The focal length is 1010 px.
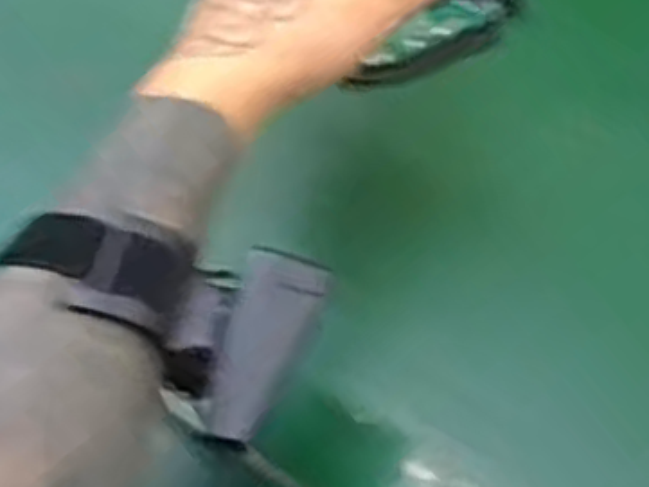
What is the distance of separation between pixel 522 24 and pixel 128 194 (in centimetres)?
28.4

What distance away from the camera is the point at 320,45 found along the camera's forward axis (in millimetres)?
407

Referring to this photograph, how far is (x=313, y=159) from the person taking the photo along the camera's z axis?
1.789 ft

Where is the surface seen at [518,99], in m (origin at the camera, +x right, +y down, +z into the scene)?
(0.106, -0.079, 0.543)

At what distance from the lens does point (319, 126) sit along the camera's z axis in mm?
555

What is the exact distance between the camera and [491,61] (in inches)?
21.80

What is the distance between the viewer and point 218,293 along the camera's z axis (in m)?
0.375

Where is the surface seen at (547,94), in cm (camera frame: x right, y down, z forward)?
(12.2, -8.2, 53.8)

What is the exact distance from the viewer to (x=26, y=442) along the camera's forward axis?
313mm

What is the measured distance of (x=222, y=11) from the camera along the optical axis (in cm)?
41.0

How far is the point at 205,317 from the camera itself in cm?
37.2

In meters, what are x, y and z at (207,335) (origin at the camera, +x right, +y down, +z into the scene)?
(-0.037, 0.031, 0.370)

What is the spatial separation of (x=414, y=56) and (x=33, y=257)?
0.892 feet

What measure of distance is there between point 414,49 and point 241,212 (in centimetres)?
13.2

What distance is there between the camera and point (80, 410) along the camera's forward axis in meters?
0.327
